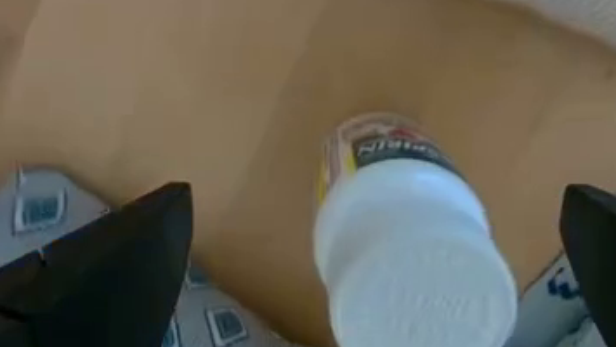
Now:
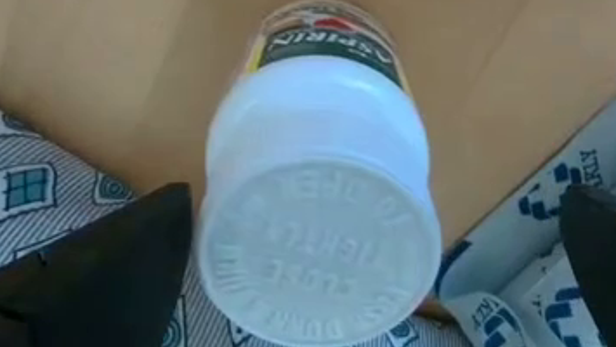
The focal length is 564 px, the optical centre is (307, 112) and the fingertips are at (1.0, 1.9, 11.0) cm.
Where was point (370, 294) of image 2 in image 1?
[462, 341]
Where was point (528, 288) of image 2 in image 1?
out of view
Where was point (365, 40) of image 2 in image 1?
[429, 146]
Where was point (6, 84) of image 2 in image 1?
[116, 184]
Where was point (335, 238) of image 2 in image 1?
[440, 295]
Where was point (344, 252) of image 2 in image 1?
[444, 308]
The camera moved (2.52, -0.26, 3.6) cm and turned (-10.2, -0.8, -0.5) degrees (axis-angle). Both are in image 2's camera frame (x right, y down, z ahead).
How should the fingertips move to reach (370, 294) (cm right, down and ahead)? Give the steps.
In image 1: (462, 341)
Lens distortion: small
With the camera's turn undone = (462, 341) rotated by (10.2, 0.8, 0.5) degrees = (460, 233)
Shift in x = 460 - 370 = 90 px
Pixels from centre = 460 - 307 = 153 px
Depth = (focal length × move right - pixels from centre × move ahead) / shift = (564 × 2.52 - 153 × 3.6) / 90 = (1421.28 - 550.8) / 90 = 870.48 / 90 = 9.7 cm
Right of the camera = (x - centre x) × depth / focal length = (370 - 307) × 9.7 / 564 = 1.1 cm
Down from the camera = (y - centre y) × depth / focal length = (294 - 112) × 9.7 / 564 = 3.1 cm
Offset = (right, down, depth) - fingertips = (1.1, 3.1, 9.7) - (1.0, 1.9, 11.0) = (0.1, 1.2, -1.3) cm
Would closing now pinch that exact spot? yes
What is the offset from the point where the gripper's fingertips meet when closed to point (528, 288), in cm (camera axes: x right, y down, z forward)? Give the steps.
In image 1: out of view, so can't triangulate
Depth by eye ≈ 18.6 cm
Right of the camera = (x - centre x) × depth / focal length = (528 - 307) × 18.6 / 564 = 7.3 cm
Down from the camera = (y - centre y) × depth / focal length = (288 - 112) × 18.6 / 564 = 5.8 cm
Offset = (right, down, depth) - fingertips = (7.3, 5.8, 18.6) - (1.0, 1.9, 11.0) = (6.3, 3.9, 7.6) cm
Would closing now pinch that exact spot? no
